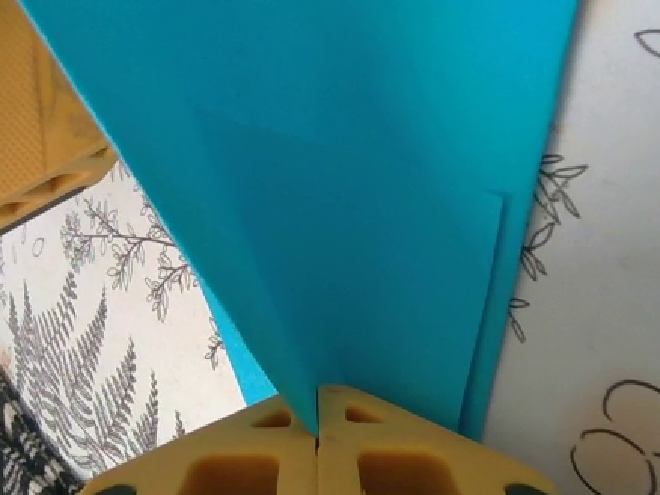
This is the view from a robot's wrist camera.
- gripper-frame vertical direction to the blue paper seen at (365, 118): up
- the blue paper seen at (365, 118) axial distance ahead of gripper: 9 millimeters
